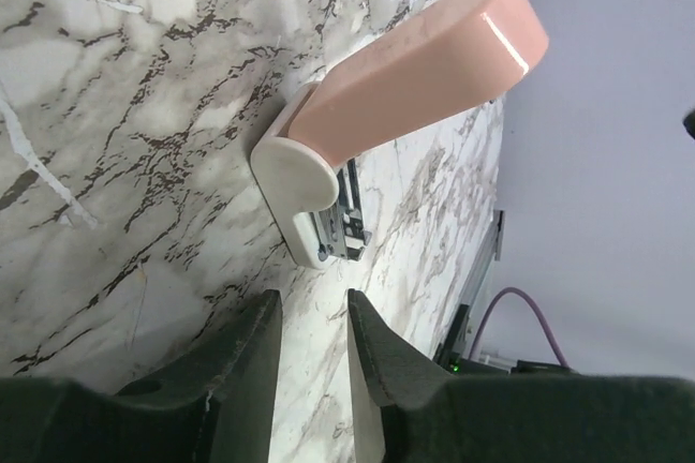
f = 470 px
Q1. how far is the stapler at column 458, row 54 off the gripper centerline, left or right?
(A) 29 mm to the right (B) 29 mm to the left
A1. (A) 29 mm to the right

